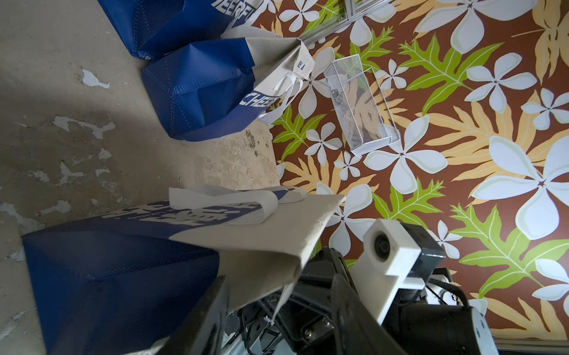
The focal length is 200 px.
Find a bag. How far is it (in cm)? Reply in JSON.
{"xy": [216, 83], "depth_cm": 31.9}
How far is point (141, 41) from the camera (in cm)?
31.9
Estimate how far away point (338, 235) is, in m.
0.714
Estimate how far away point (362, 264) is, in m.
0.189
